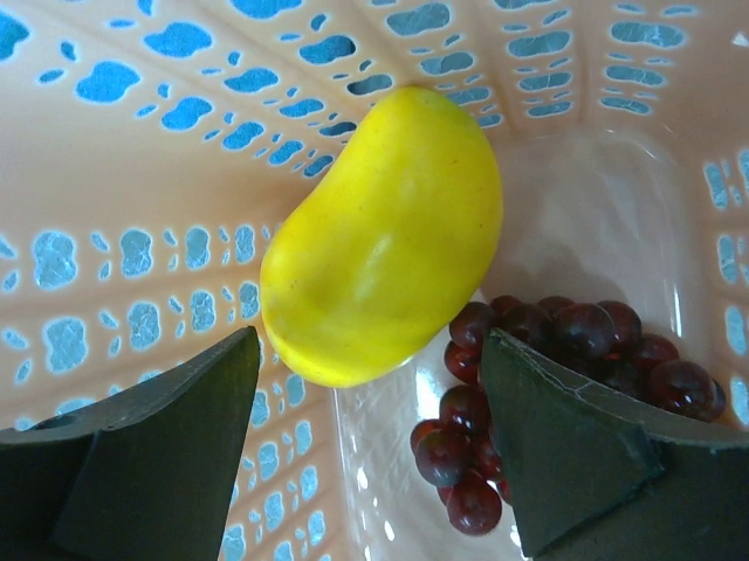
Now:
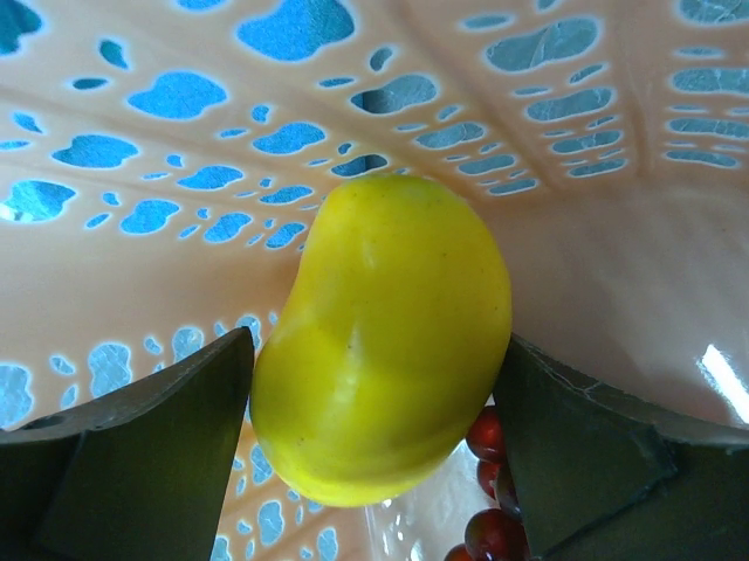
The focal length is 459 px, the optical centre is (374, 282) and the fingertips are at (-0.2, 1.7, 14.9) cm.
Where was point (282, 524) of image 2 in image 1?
[268, 411]
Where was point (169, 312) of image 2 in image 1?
[185, 211]
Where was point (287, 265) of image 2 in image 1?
[282, 183]
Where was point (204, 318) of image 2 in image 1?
[211, 221]
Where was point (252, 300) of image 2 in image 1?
[250, 212]
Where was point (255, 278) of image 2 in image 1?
[254, 191]
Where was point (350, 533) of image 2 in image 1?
[322, 427]
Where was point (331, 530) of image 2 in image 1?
[306, 422]
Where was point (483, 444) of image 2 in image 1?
[461, 333]
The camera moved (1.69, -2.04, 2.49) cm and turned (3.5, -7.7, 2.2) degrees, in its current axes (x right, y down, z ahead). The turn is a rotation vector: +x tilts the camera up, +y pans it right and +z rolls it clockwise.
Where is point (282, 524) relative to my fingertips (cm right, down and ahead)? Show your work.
Same point in image 1: (268, 411)
Lens distortion: small
Without the rotation = (268, 411) rotated by (-3.5, 7.7, -2.2) degrees = (335, 442)
Parallax in y = 442 - 524 = -82 px
Pixels from centre = 442 - 282 = 160 px
Depth = (focal length · move down - pixels from centre · move ahead) / parallax = (459 · (-2.04) - 160 · 2.49) / (-82) = (-936.36 - 398.4) / (-82) = -1334.76 / (-82) = 16.3 cm
Right of the camera ≈ -3.3 cm
Down from the camera ≈ 8.8 cm
From the fingertips = (right, down, depth) - fingertips = (-3.3, 8.8, 16.3) - (-0.2, 1.7, 14.9) = (-3.1, 7.1, 1.4) cm
Between the fingers? no
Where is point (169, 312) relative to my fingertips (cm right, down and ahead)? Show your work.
Same point in image 1: (185, 211)
Lens distortion: small
Without the rotation = (185, 211) rotated by (-3.5, 7.7, -2.2) degrees = (253, 248)
Parallax in x = 253 - 169 = 84 px
Pixels from centre = 253 - 374 = -121 px
Depth = (focal length · move right - pixels from centre · move ahead) / parallax = (459 · 1.69 - (-121) · 2.49) / 84 = (775.71 - (-301.29)) / 84 = 1077 / 84 = 12.8 cm
Right of the camera = (x - centre x) · depth / focal length = (169 - 374) · 12.8 / 459 = -5.7 cm
Down from the camera = (y - centre y) · depth / focal length = (312 - 282) · 12.8 / 459 = 0.8 cm
From the fingertips = (right, down, depth) - fingertips = (-5.7, 0.8, 12.8) - (-0.2, 1.7, 14.9) = (-5.5, -0.9, -2.1) cm
Between the fingers? no
